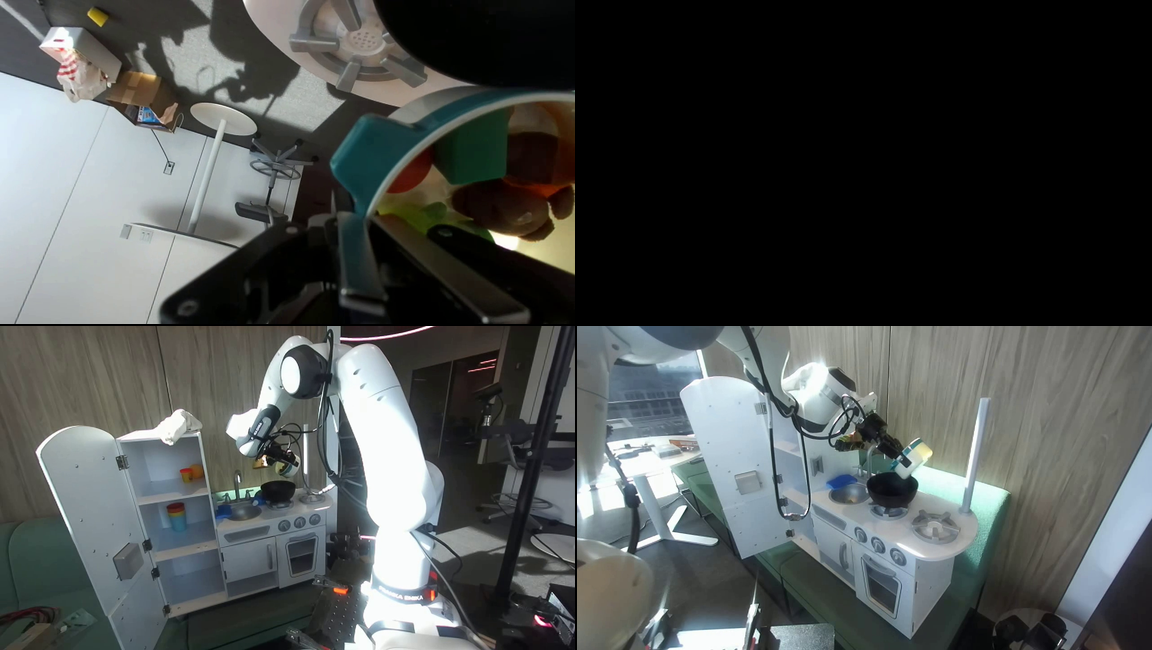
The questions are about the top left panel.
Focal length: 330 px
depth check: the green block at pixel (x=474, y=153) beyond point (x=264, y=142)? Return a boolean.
False
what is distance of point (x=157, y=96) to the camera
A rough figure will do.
Point (x=157, y=96) sits 243 centimeters from the camera.
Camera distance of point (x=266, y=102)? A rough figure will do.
In camera coordinates, point (x=266, y=102) has a depth of 247 centimeters.
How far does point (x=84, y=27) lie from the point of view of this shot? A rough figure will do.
The distance from the camera to point (x=84, y=27) is 203 centimeters.
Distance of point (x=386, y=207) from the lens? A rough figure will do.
Point (x=386, y=207) sits 16 centimeters from the camera.
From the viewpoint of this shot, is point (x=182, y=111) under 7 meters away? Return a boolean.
True
